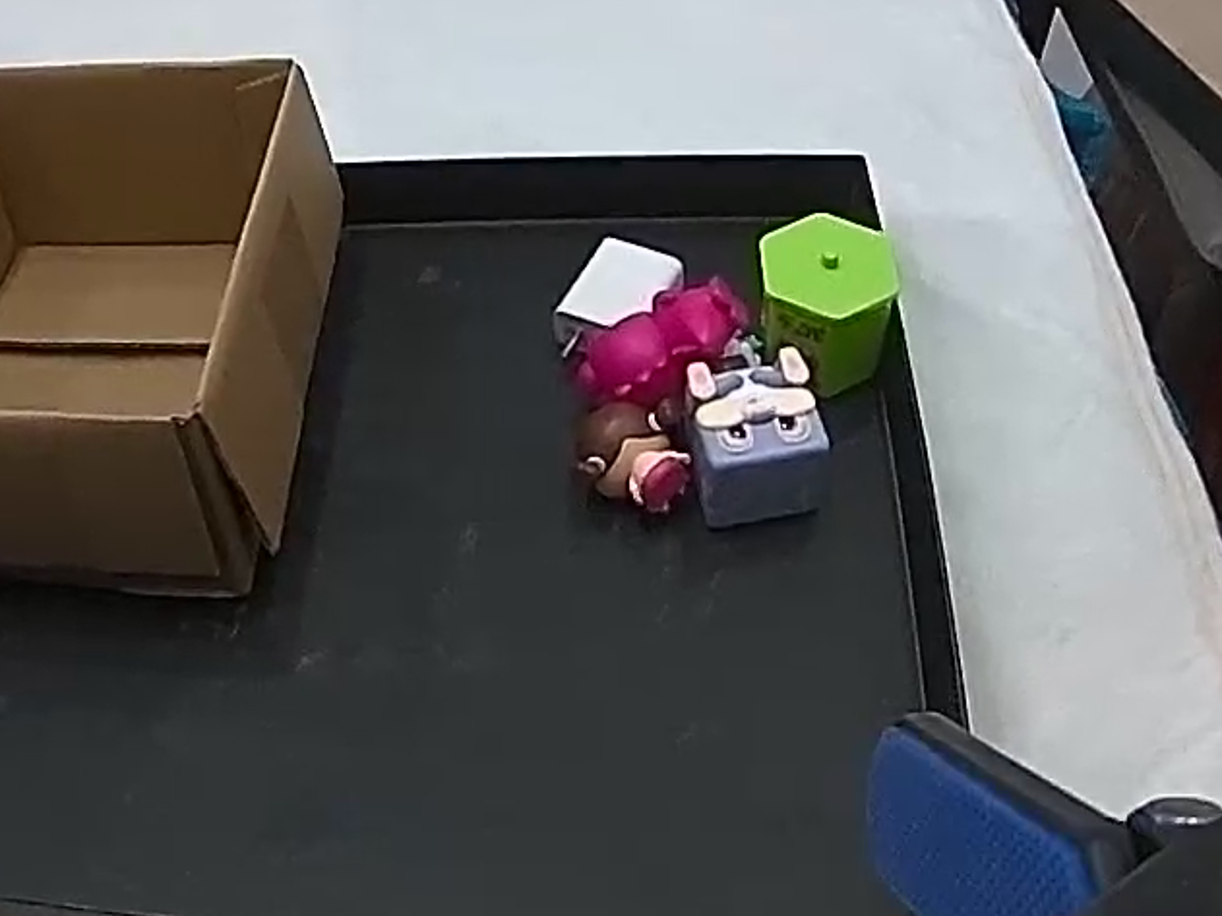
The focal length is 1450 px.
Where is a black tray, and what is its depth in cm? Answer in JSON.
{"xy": [459, 746], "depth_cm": 45.2}
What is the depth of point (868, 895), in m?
0.399
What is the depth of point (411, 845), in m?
0.429
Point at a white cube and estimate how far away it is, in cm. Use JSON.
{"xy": [616, 285], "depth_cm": 56.0}
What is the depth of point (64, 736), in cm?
46.8
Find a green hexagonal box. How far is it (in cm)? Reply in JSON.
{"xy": [831, 301], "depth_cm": 50.5}
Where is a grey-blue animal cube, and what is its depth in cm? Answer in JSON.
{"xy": [758, 442], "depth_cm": 47.5}
